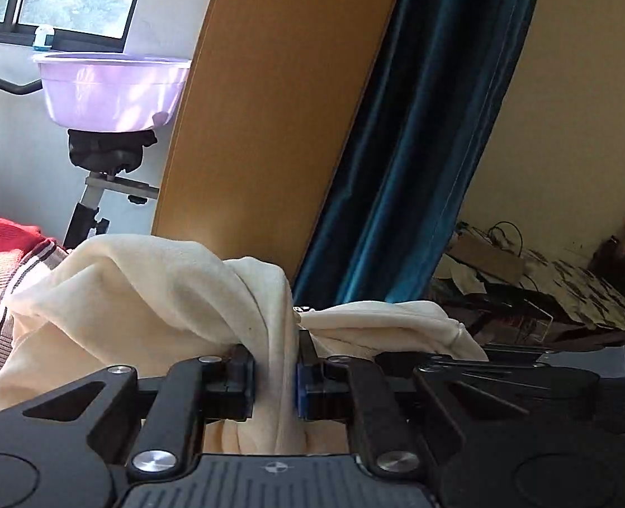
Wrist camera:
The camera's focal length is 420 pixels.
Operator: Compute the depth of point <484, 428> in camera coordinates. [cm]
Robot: around 6.7cm
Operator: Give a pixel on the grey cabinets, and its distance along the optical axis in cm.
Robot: not visible
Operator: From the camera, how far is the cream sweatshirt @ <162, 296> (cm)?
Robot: around 11.9cm
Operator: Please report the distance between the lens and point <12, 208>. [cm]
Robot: around 116.7cm
